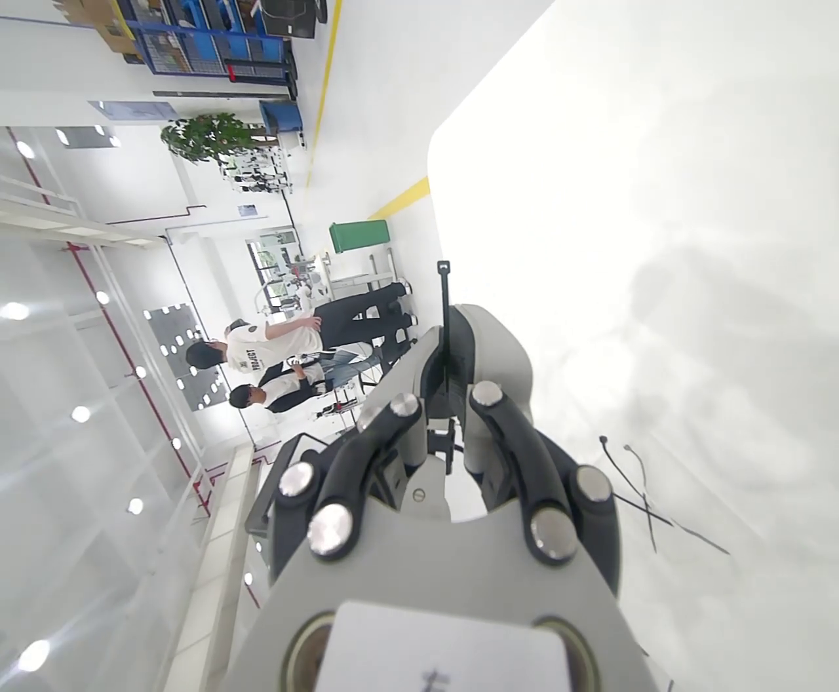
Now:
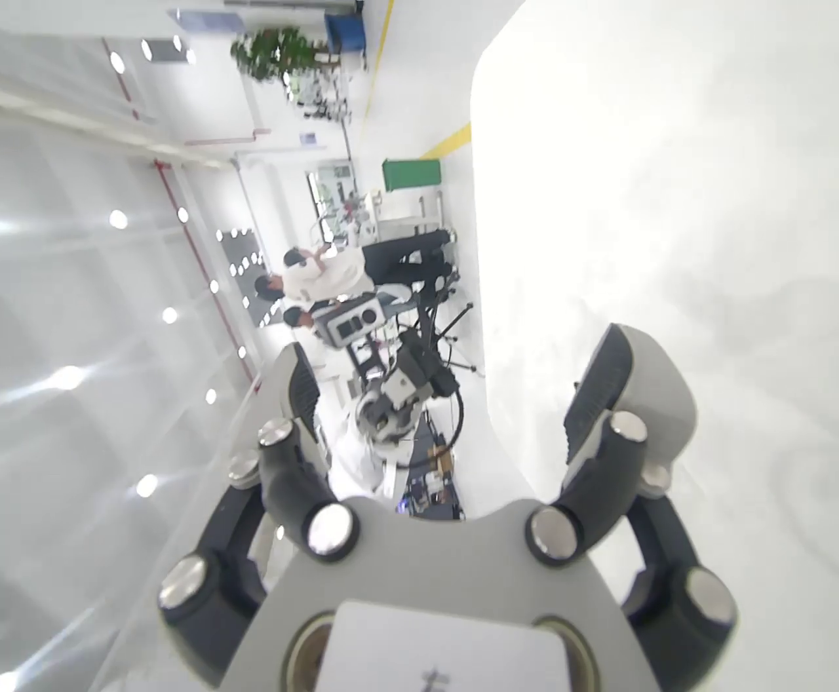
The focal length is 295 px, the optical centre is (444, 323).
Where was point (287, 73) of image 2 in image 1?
[223, 153]
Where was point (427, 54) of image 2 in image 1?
[363, 132]
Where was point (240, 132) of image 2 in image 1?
[172, 209]
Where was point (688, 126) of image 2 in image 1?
[664, 183]
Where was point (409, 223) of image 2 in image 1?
[362, 281]
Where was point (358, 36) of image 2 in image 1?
[294, 119]
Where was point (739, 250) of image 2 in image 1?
[744, 288]
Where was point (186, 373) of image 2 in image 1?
[103, 483]
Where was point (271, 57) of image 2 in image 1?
[205, 139]
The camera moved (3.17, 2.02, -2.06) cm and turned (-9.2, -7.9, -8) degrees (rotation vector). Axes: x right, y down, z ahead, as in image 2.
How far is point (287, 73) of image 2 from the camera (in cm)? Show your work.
In image 1: (223, 153)
Lens distortion: small
With the camera's turn undone = (223, 153) rotated by (9.2, 7.9, 8) degrees = (288, 73)
Shift in x = 288 − 287 = 1 px, too small to triangulate
Estimated depth ≈ 431.8 cm
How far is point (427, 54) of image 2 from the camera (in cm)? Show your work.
In image 1: (363, 132)
Lens distortion: small
With the camera's turn undone = (363, 132) rotated by (9.2, 7.9, 8) degrees = (431, 54)
Shift in x = 431 − 427 = 4 px, too small to triangulate
Estimated depth ≈ 223.2 cm
